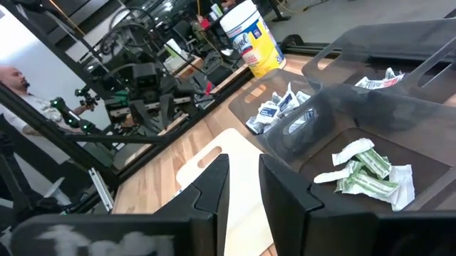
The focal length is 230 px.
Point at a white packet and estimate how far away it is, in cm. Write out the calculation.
Pixel: (361, 145)
Endpoints: (332, 160), (369, 140)
Size in pixels = √((369 − 332)² + (160 − 140)²) = 42 px
Actual size ≈ 5.5 cm
Distance = focal length × actual size / size in pixels = 230 × 5.5 / 42 = 30.1 cm
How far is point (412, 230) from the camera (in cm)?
3.5
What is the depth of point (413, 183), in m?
0.250
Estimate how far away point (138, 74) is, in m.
0.462
